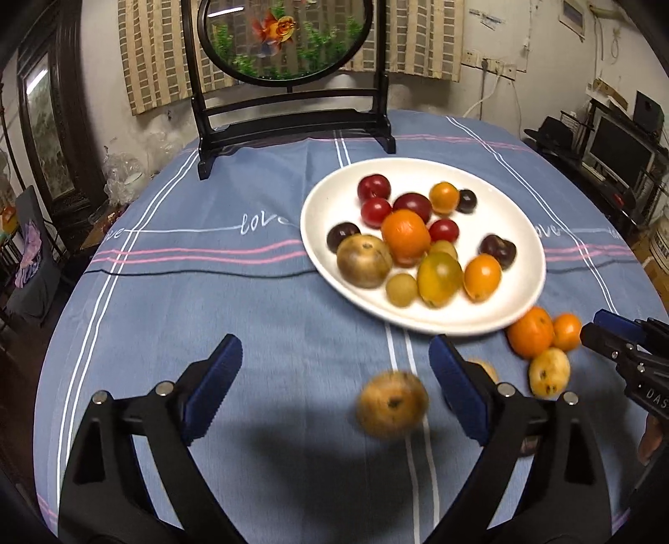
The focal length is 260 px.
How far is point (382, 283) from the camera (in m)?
0.212
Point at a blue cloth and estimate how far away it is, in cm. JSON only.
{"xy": [284, 458], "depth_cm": 12.7}
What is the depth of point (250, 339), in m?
0.186
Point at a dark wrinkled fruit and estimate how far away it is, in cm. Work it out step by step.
Location: (347, 229)
Edges: (327, 245), (354, 224)
Size in the image = √((354 - 327)² + (245 - 224)²) = 34 px
Actual size ≈ 3.1 cm
Distance = focal length × actual size / size in the image = 260 × 3.1 / 34 = 23.7 cm
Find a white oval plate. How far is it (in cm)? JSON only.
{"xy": [333, 203], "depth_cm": 28.0}
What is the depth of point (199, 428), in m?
0.064
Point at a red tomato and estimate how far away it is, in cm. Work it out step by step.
Location: (375, 210)
Edges: (365, 223), (384, 199)
Size in the image = √((384 - 365)² + (223 - 199)²) = 31 px
Actual size ≈ 3.1 cm
Distance = focal length × actual size / size in the image = 260 × 3.1 / 31 = 26.0 cm
